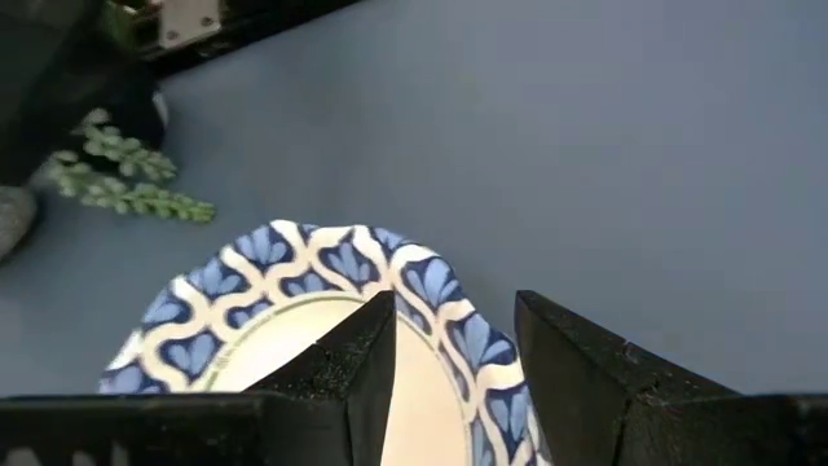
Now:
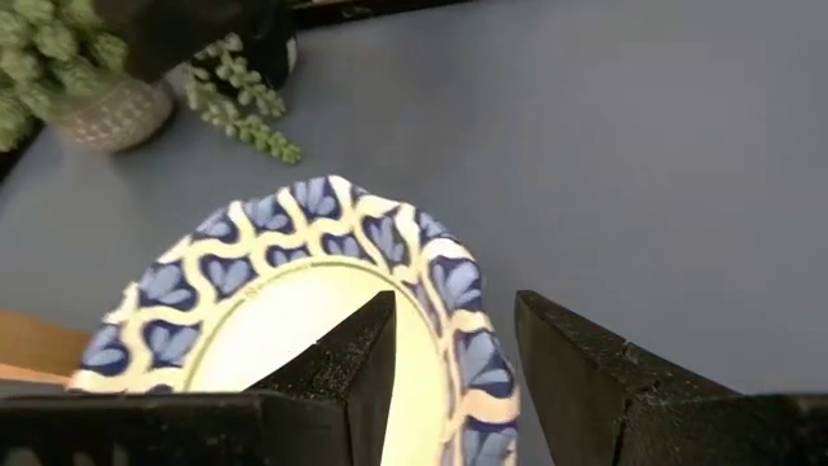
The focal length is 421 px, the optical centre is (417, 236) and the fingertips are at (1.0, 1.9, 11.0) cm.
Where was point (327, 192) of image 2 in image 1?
[275, 238]
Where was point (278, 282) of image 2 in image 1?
[247, 342]
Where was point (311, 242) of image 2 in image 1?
[270, 292]
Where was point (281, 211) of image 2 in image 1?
[230, 272]
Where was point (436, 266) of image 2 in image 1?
[409, 272]
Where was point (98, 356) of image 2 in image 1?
out of view
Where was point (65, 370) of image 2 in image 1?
out of view
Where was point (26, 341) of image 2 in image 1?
out of view
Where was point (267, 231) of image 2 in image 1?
[221, 296]
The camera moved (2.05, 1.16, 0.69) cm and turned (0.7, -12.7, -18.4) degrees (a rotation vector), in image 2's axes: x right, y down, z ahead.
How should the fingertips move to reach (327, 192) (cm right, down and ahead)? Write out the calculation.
Same point in image 1: (275, 238)
Lens distortion: small
Corrected for the turn = (275, 238) rotated by (-0.7, 12.7, 18.4) degrees = (377, 215)
Disparity in x = 377 − 327 = 50 px
Pixels from centre = 377 − 417 = -40 px
Depth = (focal length × move right − pixels from centre × move ahead) ÷ disparity = (421 × 2.05 − (-40) × 0.69) ÷ 50 = (863.05 − (-27.6)) ÷ 50 = 890.65 ÷ 50 = 17.8 cm
Right of the camera = (x − centre x) × depth ÷ focal length = (327 − 417) × 17.8 ÷ 421 = -3.8 cm
Down from the camera = (y − centre y) × depth ÷ focal length = (192 − 236) × 17.8 ÷ 421 = -1.9 cm
From the fingertips = (right, down, depth) − fingertips = (-3.8, -1.9, 17.8) − (1.0, 1.9, 11.0) = (-4.8, -3.8, 6.8) cm
If I closed now, would that point be between the fingertips? no
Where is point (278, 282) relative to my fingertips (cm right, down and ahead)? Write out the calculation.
Same point in image 1: (247, 342)
Lens distortion: small
Corrected for the turn = (247, 342) rotated by (-0.7, 12.7, 18.4) degrees = (323, 299)
Disparity in x = 323 − 278 = 45 px
Pixels from centre = 323 − 417 = -94 px
Depth = (focal length × move right − pixels from centre × move ahead) ÷ disparity = (421 × 2.05 − (-94) × 0.69) ÷ 45 = (863.05 − (-64.86)) ÷ 45 = 927.91 ÷ 45 = 20.6 cm
Right of the camera = (x − centre x) × depth ÷ focal length = (278 − 417) × 20.6 ÷ 421 = -6.8 cm
Down from the camera = (y − centre y) × depth ÷ focal length = (282 − 236) × 20.6 ÷ 421 = 2.3 cm
From the fingertips = (right, down, depth) − fingertips = (-6.8, 2.3, 20.6) − (1.0, 1.9, 11.0) = (-7.8, 0.4, 9.6) cm
If I closed now, would that point be between the fingertips? no
